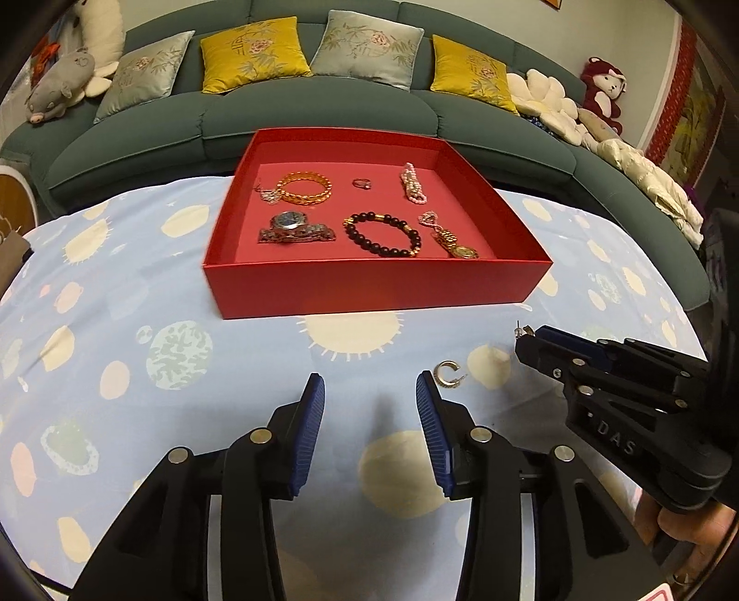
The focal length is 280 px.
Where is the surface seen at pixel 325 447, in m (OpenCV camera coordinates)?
(-0.024, 0.072, 0.137)

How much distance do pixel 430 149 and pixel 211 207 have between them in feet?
0.910

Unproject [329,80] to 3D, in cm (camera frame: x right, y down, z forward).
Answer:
(-14.5, -79.9, 75.1)

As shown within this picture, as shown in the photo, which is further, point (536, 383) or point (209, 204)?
point (209, 204)

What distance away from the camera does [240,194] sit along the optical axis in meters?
0.215

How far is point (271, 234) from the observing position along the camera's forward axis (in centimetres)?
22.0

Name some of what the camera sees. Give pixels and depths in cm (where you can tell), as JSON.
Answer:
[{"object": "gold bangle", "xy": [304, 186]}, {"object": "dark bead bracelet", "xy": [383, 234]}, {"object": "red tray", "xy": [378, 287], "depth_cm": 17.4}, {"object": "green sofa", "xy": [323, 107], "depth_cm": 64.3}]

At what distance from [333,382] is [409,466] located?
0.064 metres

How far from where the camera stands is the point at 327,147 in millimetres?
307

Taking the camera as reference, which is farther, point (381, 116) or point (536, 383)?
point (381, 116)

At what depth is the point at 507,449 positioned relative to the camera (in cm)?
6.9

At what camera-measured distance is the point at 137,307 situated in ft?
0.536

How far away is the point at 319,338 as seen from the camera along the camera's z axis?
0.578 ft

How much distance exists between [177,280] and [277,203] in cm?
12.5

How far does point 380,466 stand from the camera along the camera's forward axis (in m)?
0.135

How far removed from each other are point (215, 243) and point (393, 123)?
2.495ft

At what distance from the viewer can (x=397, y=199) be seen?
0.293 meters
